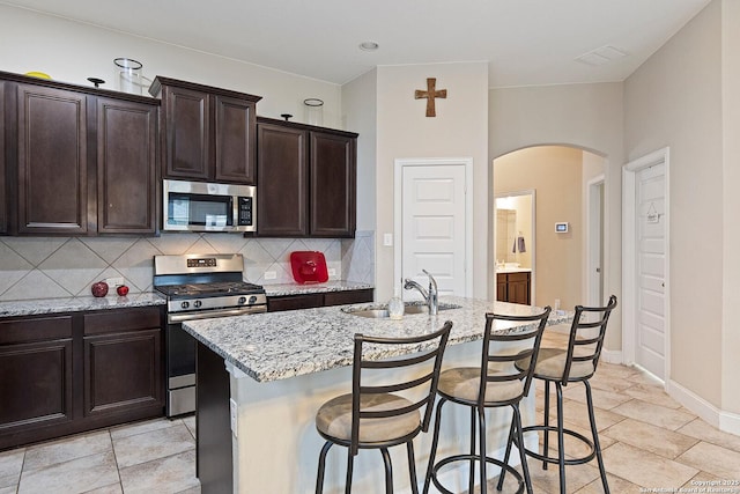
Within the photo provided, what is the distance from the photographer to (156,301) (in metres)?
3.28

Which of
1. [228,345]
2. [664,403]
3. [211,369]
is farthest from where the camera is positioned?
[664,403]

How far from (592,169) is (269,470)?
5.57 m

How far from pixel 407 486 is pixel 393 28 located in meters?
3.34

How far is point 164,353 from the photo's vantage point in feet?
10.8

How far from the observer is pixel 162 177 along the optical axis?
350cm

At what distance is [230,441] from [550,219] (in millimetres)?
6001

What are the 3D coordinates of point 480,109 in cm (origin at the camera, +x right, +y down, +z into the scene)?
(108, -135, 431)

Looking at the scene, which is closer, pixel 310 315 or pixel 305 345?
pixel 305 345

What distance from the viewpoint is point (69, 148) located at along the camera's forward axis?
318 cm

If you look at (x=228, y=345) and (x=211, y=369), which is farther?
(x=211, y=369)

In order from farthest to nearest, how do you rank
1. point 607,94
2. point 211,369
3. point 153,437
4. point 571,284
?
1. point 571,284
2. point 607,94
3. point 153,437
4. point 211,369

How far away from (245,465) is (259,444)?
0.09 meters

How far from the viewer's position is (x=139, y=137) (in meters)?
3.43

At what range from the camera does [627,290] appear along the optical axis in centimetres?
472

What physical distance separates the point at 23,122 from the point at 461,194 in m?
3.53

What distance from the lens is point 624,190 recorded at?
15.5 ft

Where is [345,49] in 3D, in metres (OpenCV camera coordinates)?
(-0.23, -1.82, 4.05)

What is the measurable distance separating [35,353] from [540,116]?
16.7 feet

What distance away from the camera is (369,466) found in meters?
2.06

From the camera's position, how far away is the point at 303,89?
4762 millimetres

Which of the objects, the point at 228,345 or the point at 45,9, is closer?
the point at 228,345

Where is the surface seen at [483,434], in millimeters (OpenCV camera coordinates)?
(489, 804, 1890)
